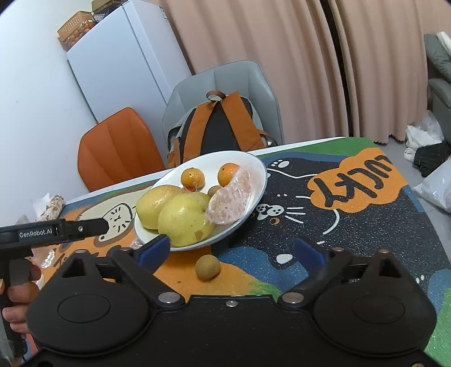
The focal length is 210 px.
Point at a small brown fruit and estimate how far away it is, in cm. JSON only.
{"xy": [207, 267], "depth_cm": 21.1}
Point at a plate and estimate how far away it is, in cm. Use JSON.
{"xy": [254, 194], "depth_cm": 26.2}
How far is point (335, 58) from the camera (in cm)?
105.6
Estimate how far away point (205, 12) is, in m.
1.02
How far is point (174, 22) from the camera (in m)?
1.06
